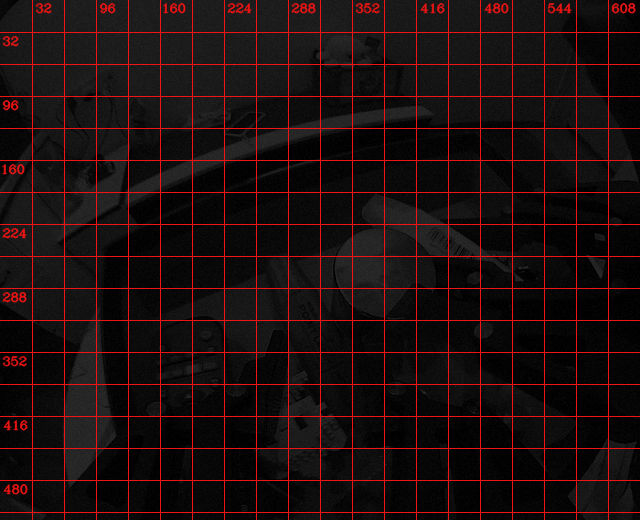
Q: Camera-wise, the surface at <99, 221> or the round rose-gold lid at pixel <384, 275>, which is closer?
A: the round rose-gold lid at pixel <384, 275>
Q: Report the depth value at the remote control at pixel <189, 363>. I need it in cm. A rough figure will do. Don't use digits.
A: eleven centimetres
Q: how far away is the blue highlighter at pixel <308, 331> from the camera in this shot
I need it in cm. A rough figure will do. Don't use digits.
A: thirteen centimetres
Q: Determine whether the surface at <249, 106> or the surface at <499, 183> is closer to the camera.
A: the surface at <499, 183>
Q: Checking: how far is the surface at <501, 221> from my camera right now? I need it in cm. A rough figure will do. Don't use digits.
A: eleven centimetres
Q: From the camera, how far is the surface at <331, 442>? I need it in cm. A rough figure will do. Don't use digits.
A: ten centimetres
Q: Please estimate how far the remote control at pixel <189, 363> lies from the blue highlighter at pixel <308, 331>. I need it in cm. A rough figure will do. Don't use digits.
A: six centimetres
